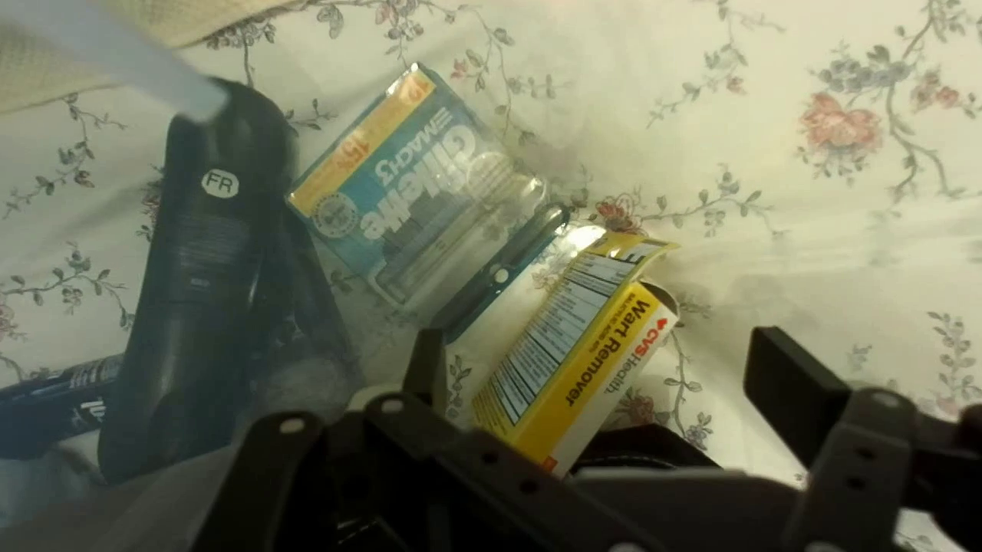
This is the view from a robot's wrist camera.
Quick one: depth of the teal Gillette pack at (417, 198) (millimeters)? The teal Gillette pack at (417, 198) appears at a camera distance of 260 mm.
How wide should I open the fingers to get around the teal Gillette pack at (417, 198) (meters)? The real-world width of the teal Gillette pack at (417, 198) is close to 0.110 m.
